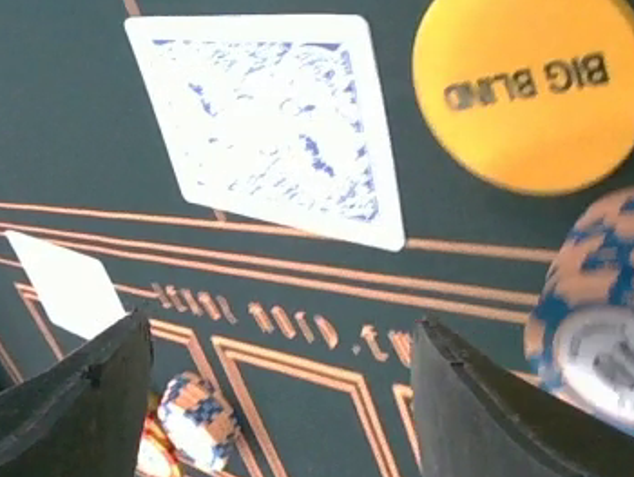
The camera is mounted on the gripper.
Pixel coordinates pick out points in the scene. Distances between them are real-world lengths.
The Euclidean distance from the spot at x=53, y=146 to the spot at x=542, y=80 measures 21.2 cm.
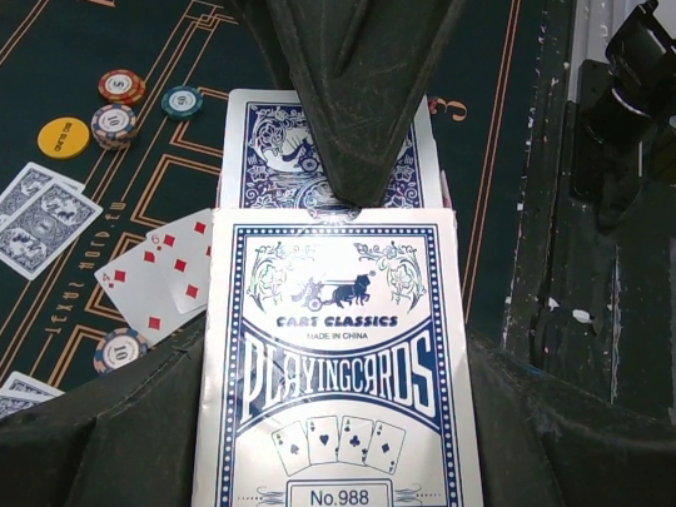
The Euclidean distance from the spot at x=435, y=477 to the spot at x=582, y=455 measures 4.8 cm.
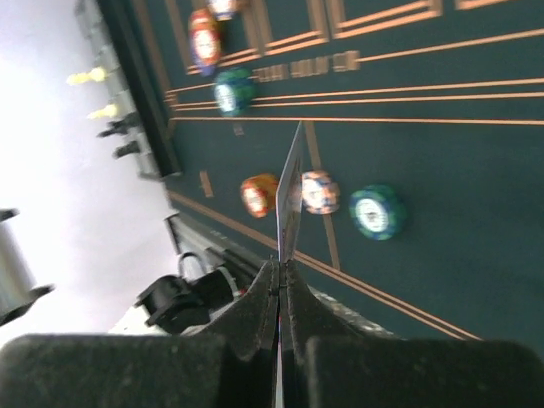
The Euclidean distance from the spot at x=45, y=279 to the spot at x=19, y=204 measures 15.9 cm.
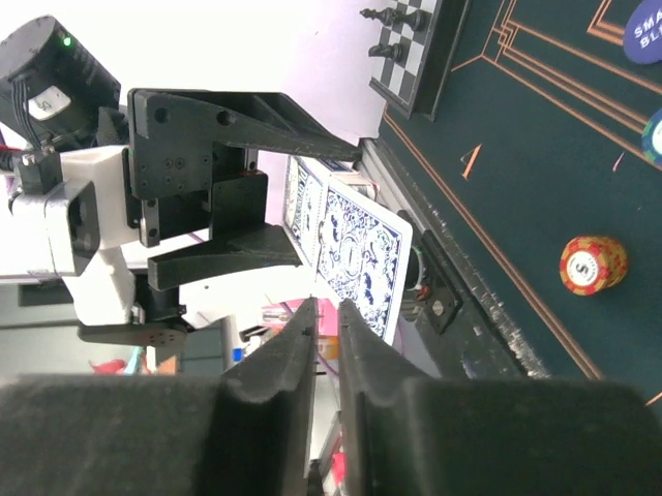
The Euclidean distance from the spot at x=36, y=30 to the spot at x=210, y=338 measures 257.7 cm.
